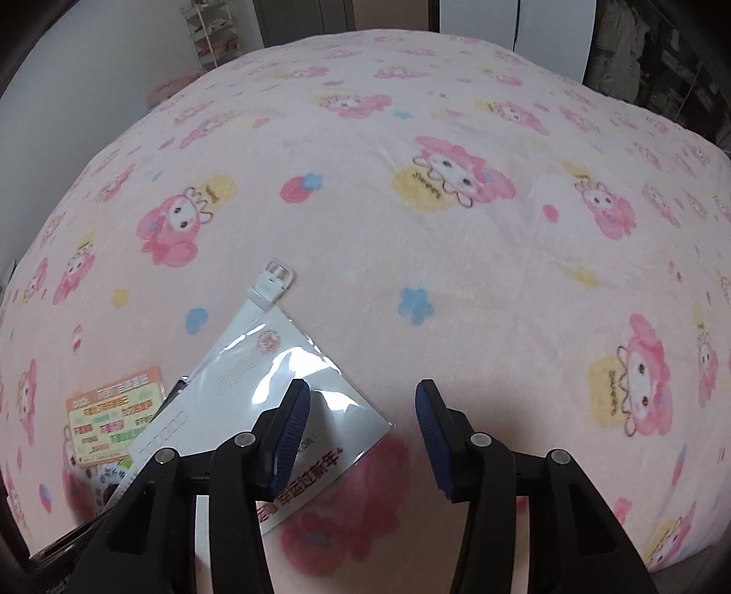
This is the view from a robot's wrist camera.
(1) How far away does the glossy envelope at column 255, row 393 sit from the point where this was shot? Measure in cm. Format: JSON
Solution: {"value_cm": 12.9}
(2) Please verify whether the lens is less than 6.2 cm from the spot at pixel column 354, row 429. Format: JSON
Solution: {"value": false}
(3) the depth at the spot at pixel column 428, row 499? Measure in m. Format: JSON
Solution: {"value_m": 0.103}
